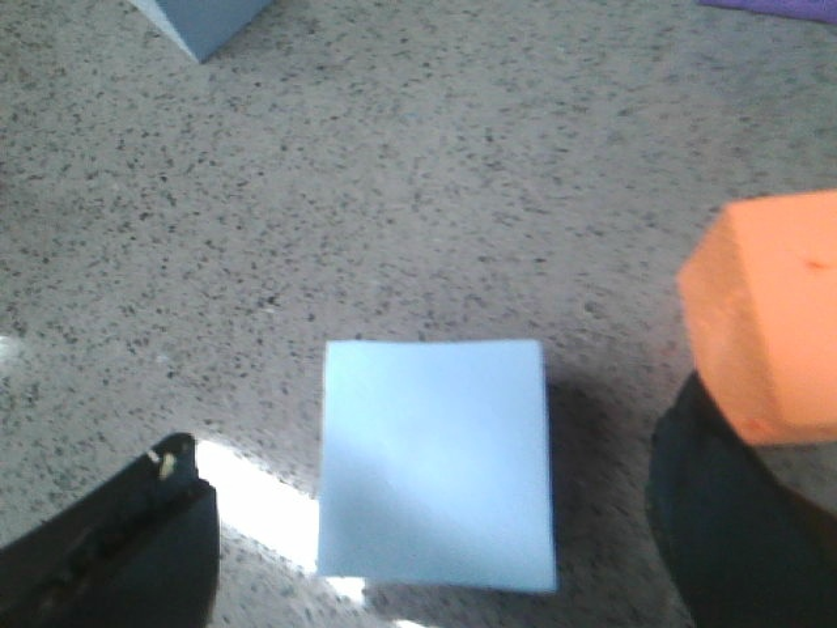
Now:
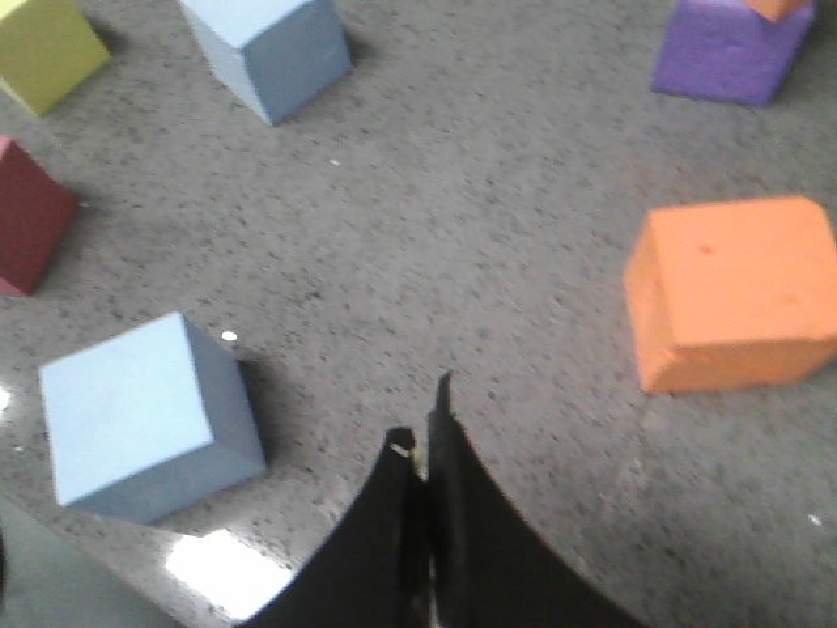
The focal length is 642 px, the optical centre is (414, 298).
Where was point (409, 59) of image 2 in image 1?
out of view
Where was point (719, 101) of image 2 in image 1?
[795, 18]
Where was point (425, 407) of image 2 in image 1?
hidden
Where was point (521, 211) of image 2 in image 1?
[533, 179]
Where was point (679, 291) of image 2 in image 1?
[773, 332]
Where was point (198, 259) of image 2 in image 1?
[115, 253]
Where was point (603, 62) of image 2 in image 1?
out of view
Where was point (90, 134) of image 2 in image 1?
out of view
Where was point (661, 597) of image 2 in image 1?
out of view
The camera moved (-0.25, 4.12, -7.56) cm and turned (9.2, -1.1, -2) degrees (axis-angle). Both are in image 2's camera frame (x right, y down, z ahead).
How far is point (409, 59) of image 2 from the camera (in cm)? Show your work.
In image 1: out of view, so can't triangulate
Depth: about 38.8 cm
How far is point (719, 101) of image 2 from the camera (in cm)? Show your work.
In image 1: (795, 18)
Lens distortion: small
Without the rotation = (795, 18) rotated by (-9.2, 1.1, 2) degrees = (799, 144)
Shift in x = 799 - 719 = 80 px
Pixels from centre = 799 - 414 = 385 px
Depth = (focal length * move right - pixels from centre * move ahead) / shift = (642 * (-0.25) - 385 * (-7.56)) / 80 = (-160.5 - (-2910.6)) / 80 = 2750.1 / 80 = 34.4 cm
